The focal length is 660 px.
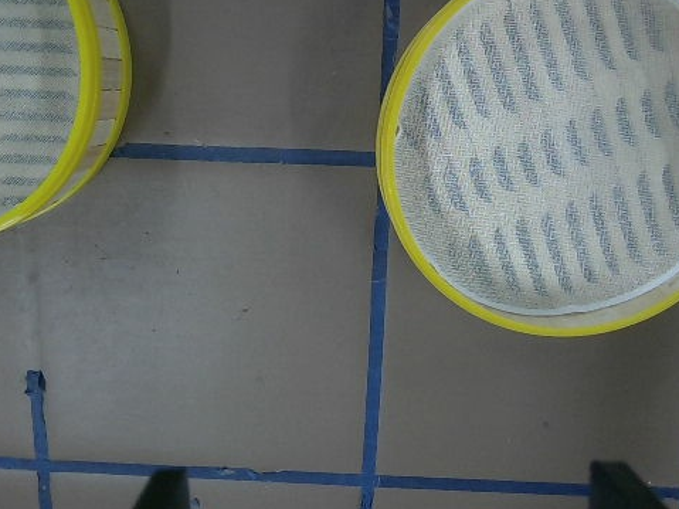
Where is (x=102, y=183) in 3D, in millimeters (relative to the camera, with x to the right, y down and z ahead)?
(-161, -48, 446)

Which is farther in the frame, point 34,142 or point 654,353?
point 654,353

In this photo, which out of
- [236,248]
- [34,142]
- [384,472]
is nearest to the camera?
[34,142]

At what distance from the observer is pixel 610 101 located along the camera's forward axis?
0.411m

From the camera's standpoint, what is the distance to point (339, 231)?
45.2cm

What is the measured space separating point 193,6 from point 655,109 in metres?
0.298

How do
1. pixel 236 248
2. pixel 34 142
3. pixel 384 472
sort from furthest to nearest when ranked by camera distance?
pixel 384 472, pixel 236 248, pixel 34 142

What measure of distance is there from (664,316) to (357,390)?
22.1 cm

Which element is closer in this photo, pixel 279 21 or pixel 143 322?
pixel 279 21

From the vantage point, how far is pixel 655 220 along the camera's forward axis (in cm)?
42.3

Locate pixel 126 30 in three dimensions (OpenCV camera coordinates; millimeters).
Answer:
(-136, -144, 420)

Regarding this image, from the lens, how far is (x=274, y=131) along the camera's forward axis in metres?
0.436

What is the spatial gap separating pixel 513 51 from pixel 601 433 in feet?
0.914

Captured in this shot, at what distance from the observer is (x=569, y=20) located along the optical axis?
39.8cm

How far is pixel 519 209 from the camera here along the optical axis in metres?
0.428

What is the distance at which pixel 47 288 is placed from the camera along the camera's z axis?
46.6cm

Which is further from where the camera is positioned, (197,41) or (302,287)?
(302,287)

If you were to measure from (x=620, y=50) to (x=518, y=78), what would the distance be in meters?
0.063

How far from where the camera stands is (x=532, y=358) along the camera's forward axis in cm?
47.1

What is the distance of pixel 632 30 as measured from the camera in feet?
1.304

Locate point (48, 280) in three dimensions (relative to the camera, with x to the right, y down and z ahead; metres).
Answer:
(-0.205, 0.018, 0.464)

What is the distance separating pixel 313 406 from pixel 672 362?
257 mm

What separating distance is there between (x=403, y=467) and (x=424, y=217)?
19.5 centimetres
